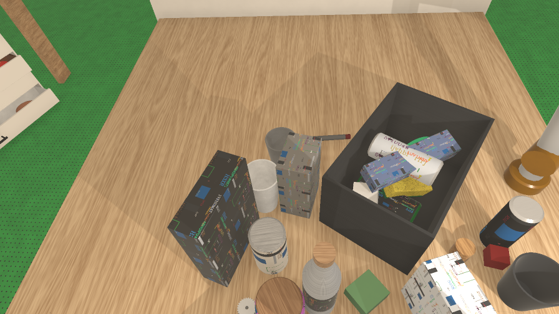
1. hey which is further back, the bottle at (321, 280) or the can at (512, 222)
the can
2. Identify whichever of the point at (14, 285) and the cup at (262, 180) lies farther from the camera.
the point at (14, 285)
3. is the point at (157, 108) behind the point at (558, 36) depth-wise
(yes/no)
no
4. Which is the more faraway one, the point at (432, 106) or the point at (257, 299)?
the point at (432, 106)
